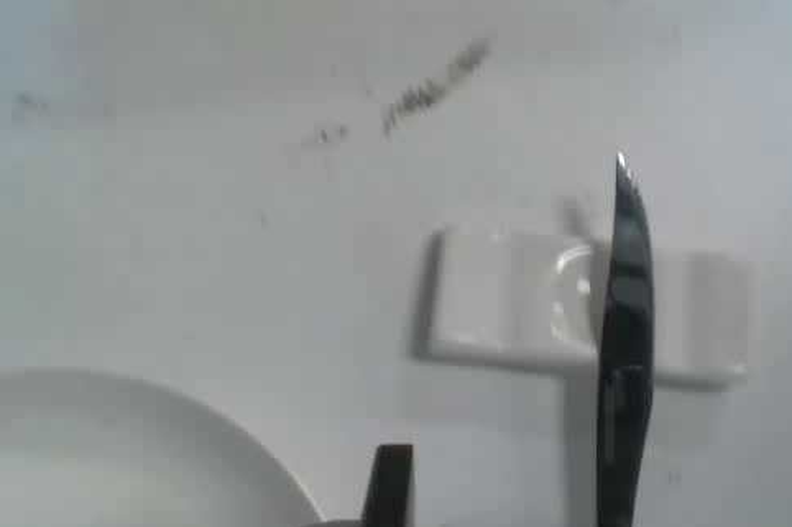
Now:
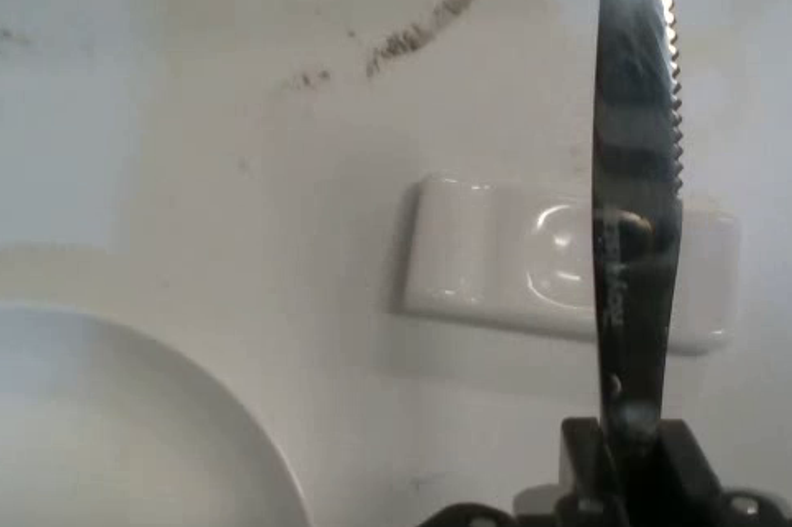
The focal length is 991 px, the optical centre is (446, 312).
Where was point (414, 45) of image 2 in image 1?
[429, 100]
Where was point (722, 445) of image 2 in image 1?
[744, 479]
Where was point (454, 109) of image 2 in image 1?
[470, 159]
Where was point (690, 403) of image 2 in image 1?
[712, 438]
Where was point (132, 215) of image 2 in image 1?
[158, 274]
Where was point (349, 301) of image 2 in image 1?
[374, 350]
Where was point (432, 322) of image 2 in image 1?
[457, 368]
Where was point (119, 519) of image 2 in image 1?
out of view
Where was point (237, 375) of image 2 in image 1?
[267, 427]
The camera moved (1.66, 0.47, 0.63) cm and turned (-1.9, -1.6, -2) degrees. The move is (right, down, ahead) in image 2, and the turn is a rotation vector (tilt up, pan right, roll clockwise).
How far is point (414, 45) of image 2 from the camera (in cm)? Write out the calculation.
In image 1: (429, 100)
Lens distortion: small
Corrected for the turn = (429, 100) rotated by (1.9, 1.6, 2) degrees = (465, 65)
Parallax in x = 465 - 414 = 51 px
Pixels from centre = 465 - 446 = 19 px
Depth = (focal length · move right - pixels from centre · move ahead) / parallax = (991 · 1.66 - 19 · 0.63) / 51 = (1645.06 - 11.97) / 51 = 1633.09 / 51 = 32.0 cm
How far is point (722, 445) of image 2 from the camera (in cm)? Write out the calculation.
In image 1: (744, 479)
Lens distortion: small
Corrected for the turn = (744, 479) rotated by (1.9, 1.6, 2) degrees = (767, 457)
Parallax in x = 767 - 722 = 45 px
Pixels from centre = 767 - 446 = 321 px
Depth = (focal length · move right - pixels from centre · move ahead) / parallax = (991 · 1.66 - 321 · 0.63) / 45 = (1645.06 - 202.23) / 45 = 1442.83 / 45 = 32.1 cm
